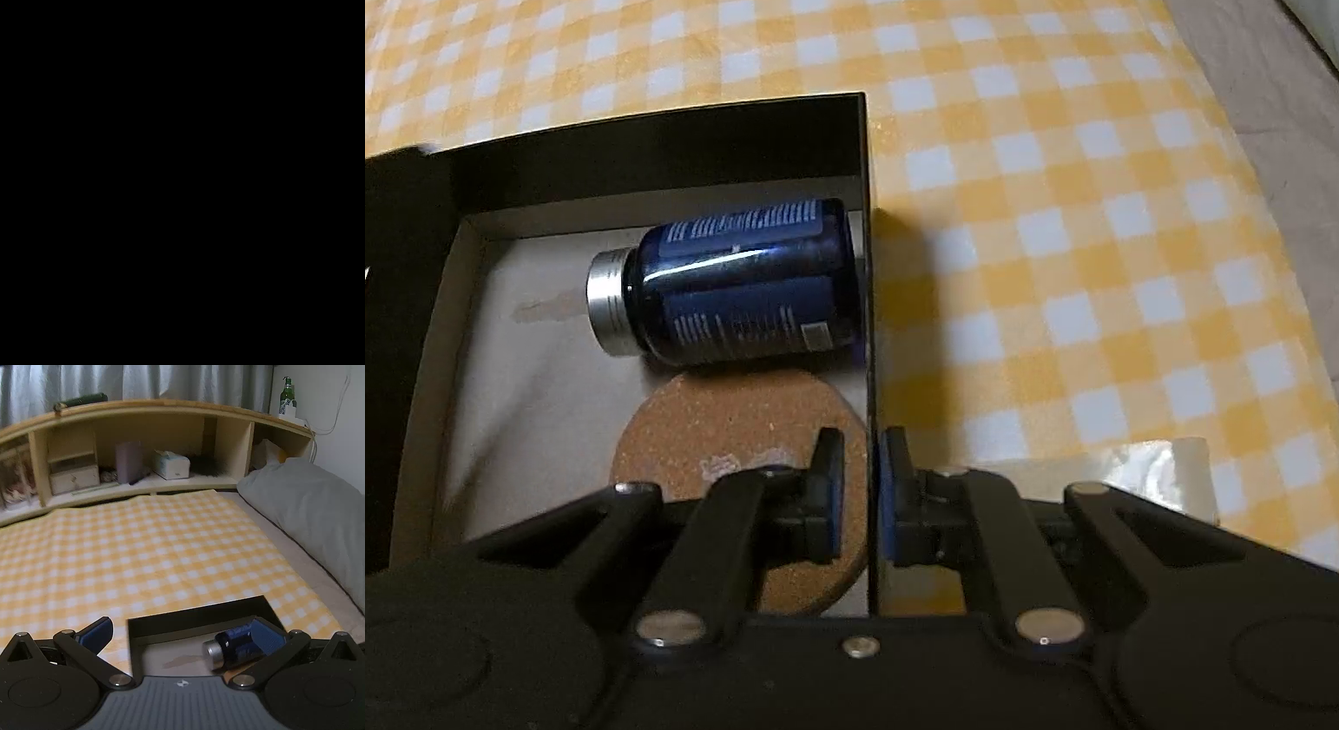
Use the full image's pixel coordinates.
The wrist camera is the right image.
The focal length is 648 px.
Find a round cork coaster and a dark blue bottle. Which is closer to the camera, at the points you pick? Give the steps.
Round cork coaster: at (712, 427), depth ~ 22.0 cm
Dark blue bottle: at (747, 284), depth ~ 20.0 cm
Comparison: 20.0 < 22.0
Closer: dark blue bottle
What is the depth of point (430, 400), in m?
0.222
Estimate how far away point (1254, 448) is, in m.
0.208
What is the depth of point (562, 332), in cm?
25.0
